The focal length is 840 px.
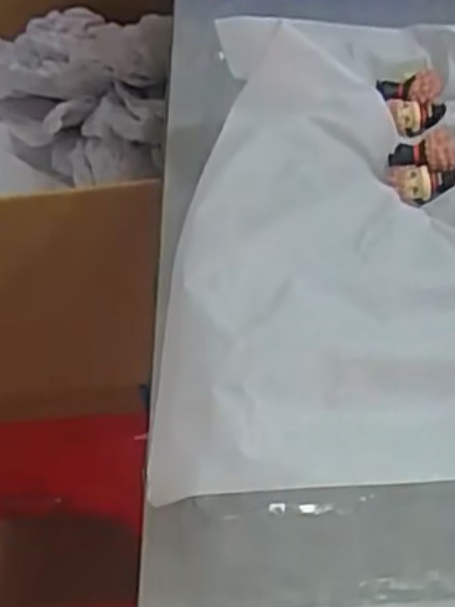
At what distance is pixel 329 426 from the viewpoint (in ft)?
0.905

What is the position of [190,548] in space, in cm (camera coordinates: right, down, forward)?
(-1.3, 8.9, 29.9)

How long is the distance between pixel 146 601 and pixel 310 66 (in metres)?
0.245

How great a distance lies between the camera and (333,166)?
37.3cm

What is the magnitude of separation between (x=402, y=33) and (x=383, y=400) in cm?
22.8

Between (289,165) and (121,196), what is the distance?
0.156 m

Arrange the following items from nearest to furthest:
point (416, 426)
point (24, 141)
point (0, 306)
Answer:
point (416, 426)
point (0, 306)
point (24, 141)

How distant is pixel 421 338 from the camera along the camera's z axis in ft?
0.987

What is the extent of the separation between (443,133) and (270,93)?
3.19 inches

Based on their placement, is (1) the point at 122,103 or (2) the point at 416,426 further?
(1) the point at 122,103

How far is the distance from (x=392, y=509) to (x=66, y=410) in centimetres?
42.0

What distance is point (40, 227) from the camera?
50.2 centimetres

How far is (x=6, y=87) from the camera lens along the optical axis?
2.683ft

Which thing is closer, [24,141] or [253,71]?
[253,71]

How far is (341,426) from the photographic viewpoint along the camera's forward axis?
0.277m

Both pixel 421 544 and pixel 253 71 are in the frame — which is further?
pixel 253 71

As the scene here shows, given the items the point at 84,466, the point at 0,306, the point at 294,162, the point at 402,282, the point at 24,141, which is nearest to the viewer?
the point at 402,282

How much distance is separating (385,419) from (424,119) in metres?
0.185

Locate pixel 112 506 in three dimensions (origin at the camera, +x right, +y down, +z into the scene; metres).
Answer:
(-0.106, 0.188, 0.775)

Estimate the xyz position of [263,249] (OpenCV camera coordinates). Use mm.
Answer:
(14, -21, 327)

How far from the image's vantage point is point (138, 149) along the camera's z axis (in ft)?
2.492

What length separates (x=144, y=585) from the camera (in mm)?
295

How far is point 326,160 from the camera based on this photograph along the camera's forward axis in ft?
1.232
